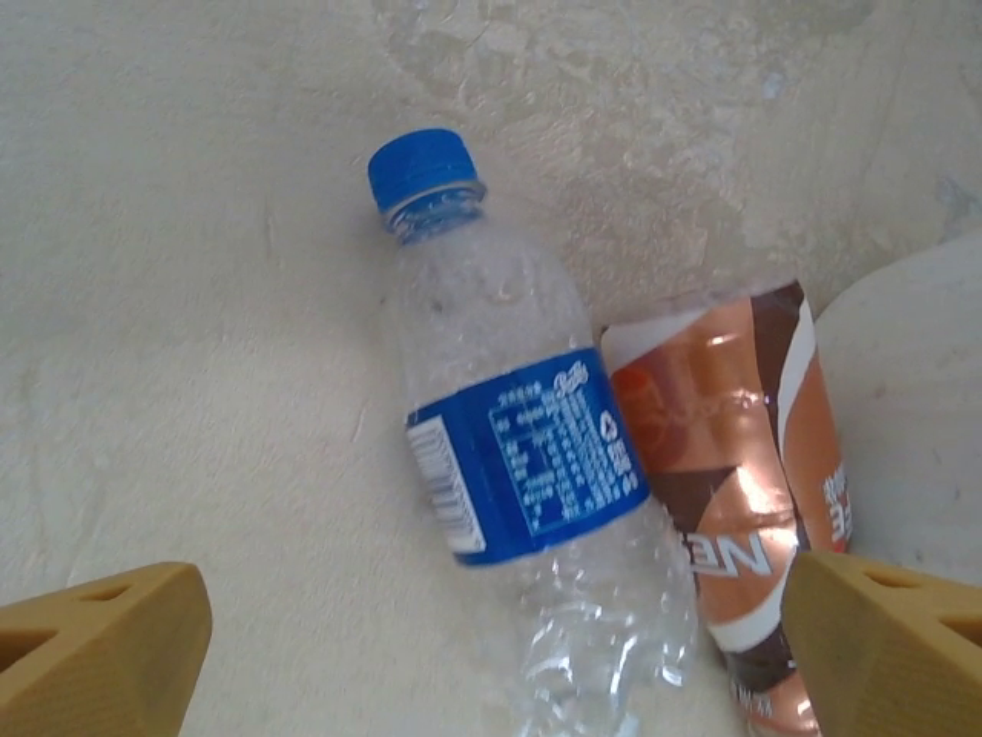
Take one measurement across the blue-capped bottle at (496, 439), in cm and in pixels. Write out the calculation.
Actual span ≈ 5.2 cm
Endpoints: (420, 470), (611, 394)
Span in the image = √((611 − 420)² + (470 − 394)²) = 206 px
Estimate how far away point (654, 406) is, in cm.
16.5
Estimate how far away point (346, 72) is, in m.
0.197
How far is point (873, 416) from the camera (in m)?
0.186
